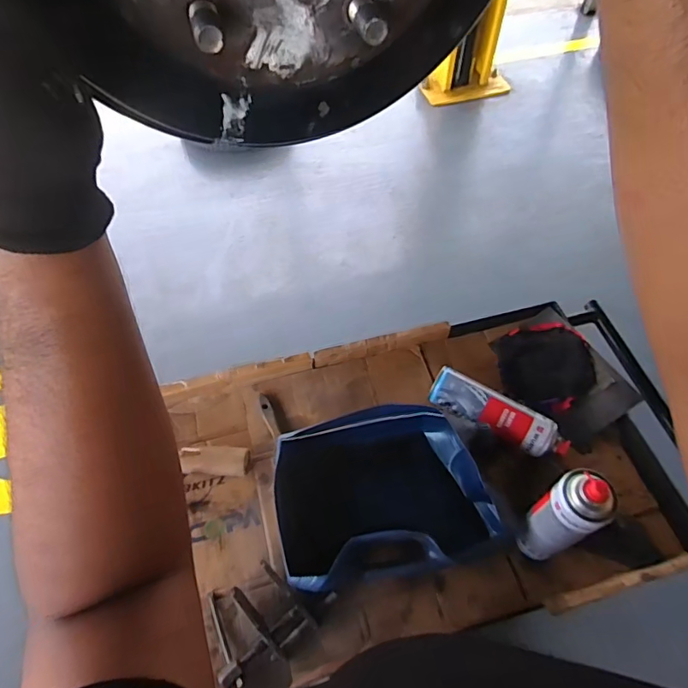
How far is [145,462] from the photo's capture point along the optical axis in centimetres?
27.7

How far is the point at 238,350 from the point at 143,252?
0.892m

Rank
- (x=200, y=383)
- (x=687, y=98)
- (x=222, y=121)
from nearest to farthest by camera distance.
(x=687, y=98)
(x=222, y=121)
(x=200, y=383)

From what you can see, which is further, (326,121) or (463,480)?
(463,480)

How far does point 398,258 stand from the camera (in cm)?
220.8

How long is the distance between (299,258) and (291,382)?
1.482 m

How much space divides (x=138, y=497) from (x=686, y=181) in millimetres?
315

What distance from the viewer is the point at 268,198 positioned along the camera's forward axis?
2.543 meters

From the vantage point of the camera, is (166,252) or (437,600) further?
(166,252)

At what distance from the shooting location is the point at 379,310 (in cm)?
208.1

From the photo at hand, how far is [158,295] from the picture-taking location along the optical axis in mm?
2446

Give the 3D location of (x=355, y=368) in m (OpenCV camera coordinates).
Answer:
(0.021, 0.044, 0.893)

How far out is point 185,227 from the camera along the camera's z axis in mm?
2528

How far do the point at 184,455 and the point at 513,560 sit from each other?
0.530m

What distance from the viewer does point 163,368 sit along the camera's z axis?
7.967 feet

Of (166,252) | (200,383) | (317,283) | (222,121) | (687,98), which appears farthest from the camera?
(166,252)

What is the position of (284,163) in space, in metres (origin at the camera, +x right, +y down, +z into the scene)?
(-0.313, -0.948, 2.622)

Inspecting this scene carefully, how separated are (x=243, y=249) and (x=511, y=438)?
5.921 ft

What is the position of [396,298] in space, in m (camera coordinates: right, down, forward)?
(0.223, -0.194, 2.109)

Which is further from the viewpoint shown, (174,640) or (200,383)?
(200,383)

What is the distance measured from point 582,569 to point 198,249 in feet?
7.146

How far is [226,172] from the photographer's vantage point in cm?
257.0

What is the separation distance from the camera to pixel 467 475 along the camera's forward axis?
0.767 metres
